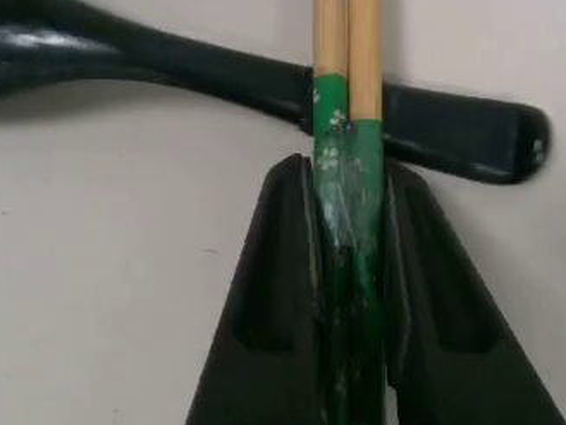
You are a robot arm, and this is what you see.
3D dist the spoon @ 11,31 to the spot at pixel 97,155 = 4.2 cm
the spot at pixel 0,403 distance from viewpoint = 15.8 cm
distance from camera to the spoon @ 11,31 = 13.7 cm
depth to the spot at pixel 102,179 = 16.6 cm
the spot at pixel 109,38 camera range = 13.9 cm
the spot at pixel 97,155 z-depth = 16.6 cm
the spot at pixel 78,62 depth (from camera) = 14.0 cm
less depth (the spot at pixel 159,215 vs the spot at pixel 143,50) = The spot at pixel 143,50
